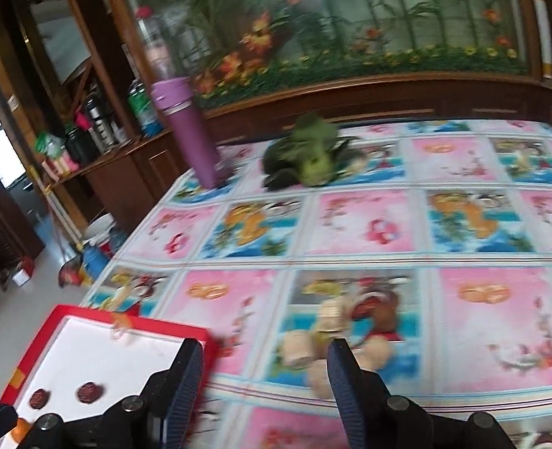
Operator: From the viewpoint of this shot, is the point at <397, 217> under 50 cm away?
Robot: Yes
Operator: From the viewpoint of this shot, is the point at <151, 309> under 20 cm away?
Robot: No
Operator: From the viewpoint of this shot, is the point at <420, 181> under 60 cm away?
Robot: Yes
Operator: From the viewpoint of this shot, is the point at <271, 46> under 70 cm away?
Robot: No
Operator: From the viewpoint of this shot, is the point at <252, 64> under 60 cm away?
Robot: No
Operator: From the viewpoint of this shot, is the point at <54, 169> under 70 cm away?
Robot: No
